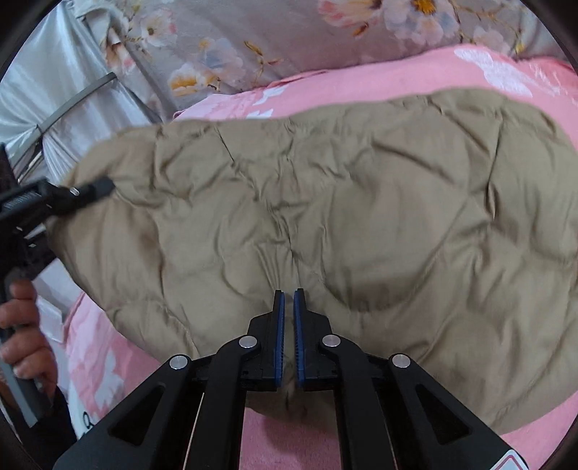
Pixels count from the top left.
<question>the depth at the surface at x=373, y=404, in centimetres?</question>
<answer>~4.6 cm</answer>
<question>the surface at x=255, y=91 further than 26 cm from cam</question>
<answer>yes</answer>
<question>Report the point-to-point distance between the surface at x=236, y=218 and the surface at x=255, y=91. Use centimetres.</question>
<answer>~61.3 cm</answer>
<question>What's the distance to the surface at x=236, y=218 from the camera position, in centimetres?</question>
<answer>~16.5 cm</answer>
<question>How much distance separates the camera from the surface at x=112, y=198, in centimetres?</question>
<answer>~15.5 cm</answer>
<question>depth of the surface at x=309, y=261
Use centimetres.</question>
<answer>~14.1 cm</answer>
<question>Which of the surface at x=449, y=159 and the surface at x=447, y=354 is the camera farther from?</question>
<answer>the surface at x=449, y=159</answer>
